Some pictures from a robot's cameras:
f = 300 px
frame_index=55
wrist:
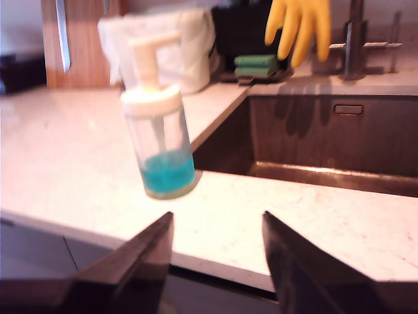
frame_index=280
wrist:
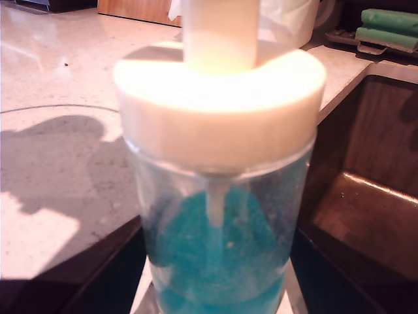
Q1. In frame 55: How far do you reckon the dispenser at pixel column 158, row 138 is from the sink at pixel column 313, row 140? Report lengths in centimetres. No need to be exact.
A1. About 51 cm.

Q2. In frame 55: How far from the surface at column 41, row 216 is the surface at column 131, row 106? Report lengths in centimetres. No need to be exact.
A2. 16 cm

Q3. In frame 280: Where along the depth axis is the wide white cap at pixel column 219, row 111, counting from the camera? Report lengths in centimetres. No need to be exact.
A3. The depth is 6 cm.

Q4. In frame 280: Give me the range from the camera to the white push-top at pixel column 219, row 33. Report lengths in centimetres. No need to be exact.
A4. I'd estimate 7 cm.

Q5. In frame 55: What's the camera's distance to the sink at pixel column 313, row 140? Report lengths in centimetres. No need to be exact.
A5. It's about 71 cm away.

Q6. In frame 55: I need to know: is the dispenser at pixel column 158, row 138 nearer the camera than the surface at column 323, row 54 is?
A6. Yes.

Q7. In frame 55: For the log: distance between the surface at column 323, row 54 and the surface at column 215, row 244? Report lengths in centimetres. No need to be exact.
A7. Straight line: 44 cm.

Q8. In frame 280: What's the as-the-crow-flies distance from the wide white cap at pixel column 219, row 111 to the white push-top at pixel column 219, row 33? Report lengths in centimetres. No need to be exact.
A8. About 2 cm.

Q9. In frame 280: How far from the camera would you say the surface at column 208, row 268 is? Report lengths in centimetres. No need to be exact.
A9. Depth: 9 cm.

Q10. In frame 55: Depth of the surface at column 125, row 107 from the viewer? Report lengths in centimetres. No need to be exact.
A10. Depth: 29 cm.

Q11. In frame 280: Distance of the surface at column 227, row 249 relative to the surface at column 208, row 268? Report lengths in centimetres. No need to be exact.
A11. Estimated: 1 cm.

